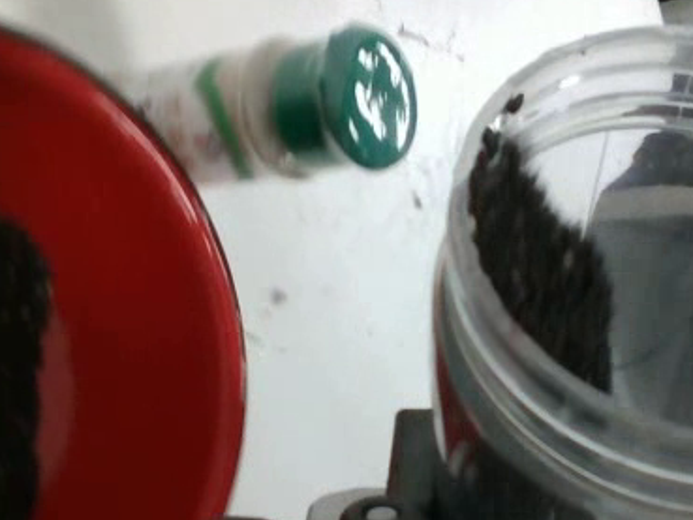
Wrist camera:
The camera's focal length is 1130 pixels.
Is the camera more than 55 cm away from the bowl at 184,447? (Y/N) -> N
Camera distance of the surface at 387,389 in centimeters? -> 46.1 cm
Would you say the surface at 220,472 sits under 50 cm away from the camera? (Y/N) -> Y
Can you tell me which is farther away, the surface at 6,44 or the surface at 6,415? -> the surface at 6,415
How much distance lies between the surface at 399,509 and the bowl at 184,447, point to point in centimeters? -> 17.3 cm
